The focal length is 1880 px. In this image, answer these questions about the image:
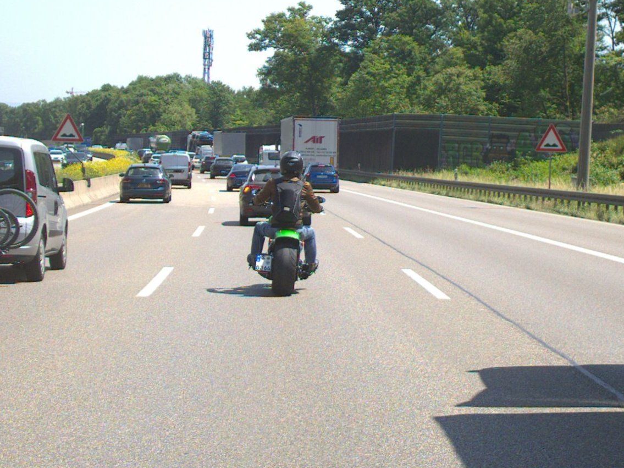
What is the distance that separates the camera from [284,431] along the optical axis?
10747mm

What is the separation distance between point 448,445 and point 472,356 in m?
4.82

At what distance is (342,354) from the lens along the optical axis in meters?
15.1

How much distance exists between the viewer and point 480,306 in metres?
20.2

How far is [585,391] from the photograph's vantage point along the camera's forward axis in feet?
42.2

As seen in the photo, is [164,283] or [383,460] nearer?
[383,460]

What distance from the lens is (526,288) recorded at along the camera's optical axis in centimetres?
2357

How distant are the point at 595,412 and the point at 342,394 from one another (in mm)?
1766

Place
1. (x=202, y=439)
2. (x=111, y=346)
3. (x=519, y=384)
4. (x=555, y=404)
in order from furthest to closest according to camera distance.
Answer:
(x=111, y=346)
(x=519, y=384)
(x=555, y=404)
(x=202, y=439)

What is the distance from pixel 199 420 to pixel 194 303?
9385 mm

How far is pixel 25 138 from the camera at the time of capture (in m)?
22.6

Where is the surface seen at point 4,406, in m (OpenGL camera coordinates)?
(-1.91, -1.06, -11.71)

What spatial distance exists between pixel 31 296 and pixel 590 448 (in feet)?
39.1

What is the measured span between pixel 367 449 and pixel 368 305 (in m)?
9.79

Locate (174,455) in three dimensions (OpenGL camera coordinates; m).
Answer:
(-0.72, -1.16, -9.92)

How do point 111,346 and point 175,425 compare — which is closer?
point 175,425

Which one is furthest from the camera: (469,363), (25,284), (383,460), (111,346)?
(25,284)

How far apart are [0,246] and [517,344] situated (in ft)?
25.3

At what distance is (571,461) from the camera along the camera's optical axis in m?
9.77

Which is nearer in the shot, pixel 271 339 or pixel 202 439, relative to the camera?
pixel 202 439

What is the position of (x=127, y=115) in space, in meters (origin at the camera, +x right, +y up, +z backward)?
(-6.69, 4.27, -68.08)

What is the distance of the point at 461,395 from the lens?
41.0 ft

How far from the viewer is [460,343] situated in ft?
53.2
